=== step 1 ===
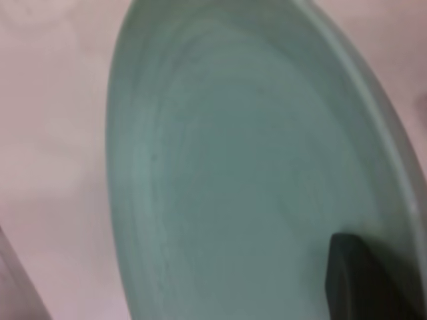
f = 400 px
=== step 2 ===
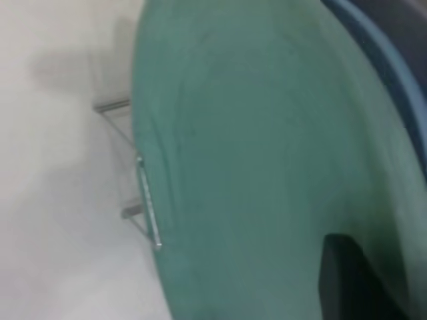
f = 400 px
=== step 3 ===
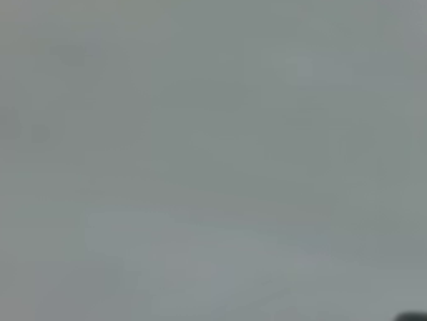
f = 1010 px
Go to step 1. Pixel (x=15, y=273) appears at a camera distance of 34.9 cm.
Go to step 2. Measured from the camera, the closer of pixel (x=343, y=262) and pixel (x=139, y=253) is pixel (x=343, y=262).
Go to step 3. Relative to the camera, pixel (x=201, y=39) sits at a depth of 47.9 cm.
